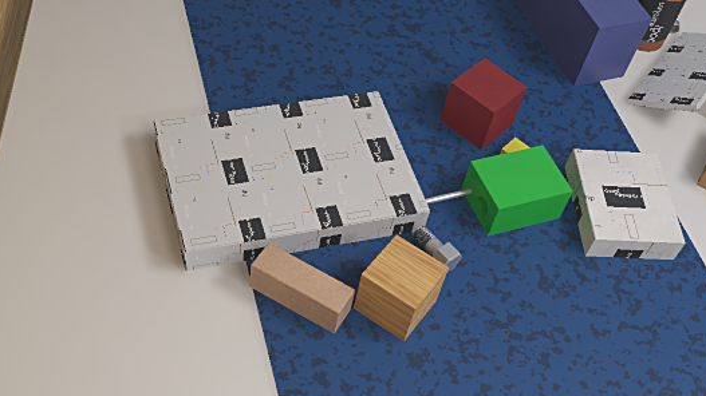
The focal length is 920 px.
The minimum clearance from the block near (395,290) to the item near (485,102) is 18.6 cm.
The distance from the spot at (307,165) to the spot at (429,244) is 13.7 cm.
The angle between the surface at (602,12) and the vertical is 90 deg.
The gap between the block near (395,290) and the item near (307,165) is 3.6 cm.
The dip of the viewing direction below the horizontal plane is 51 deg.
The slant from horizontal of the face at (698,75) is 28 deg.
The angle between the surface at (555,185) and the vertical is 90 deg.
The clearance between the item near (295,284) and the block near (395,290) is 0.5 cm.
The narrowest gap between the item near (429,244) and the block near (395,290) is 2.1 cm.
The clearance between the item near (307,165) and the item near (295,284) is 0.8 cm.
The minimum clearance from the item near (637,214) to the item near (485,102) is 7.2 cm.
